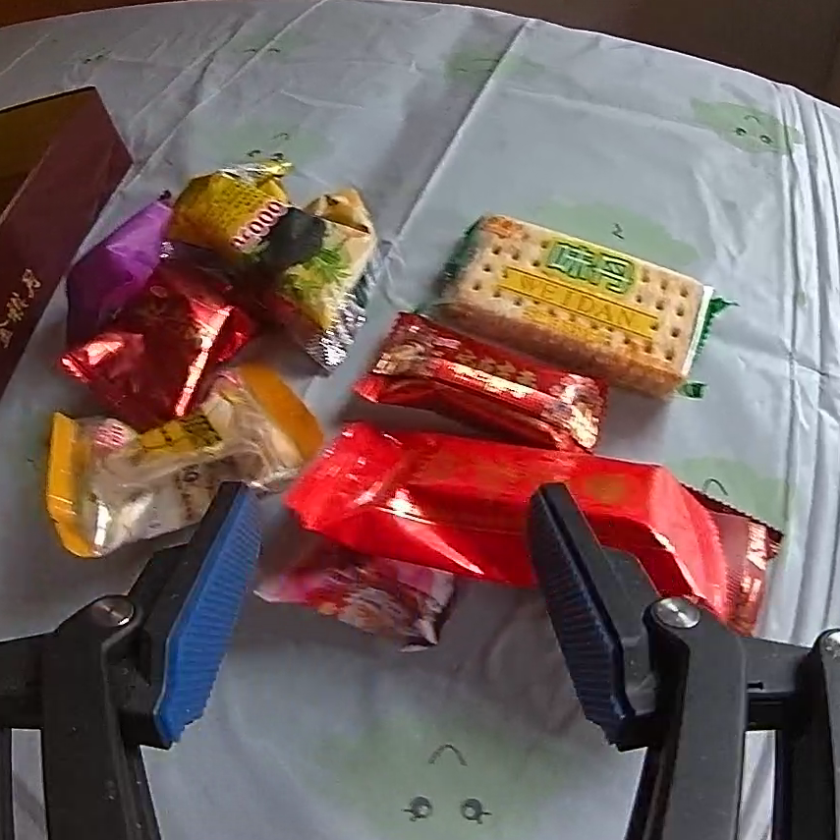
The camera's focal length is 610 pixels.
If this image were rotated 180 degrees, on which side of the purple packet @ 123,260 would the red foil packet @ 429,366 be, right or left?
left
If the purple packet @ 123,260 were slid straight toward the red foil packet @ 429,366, would it move left or right across the image?
right
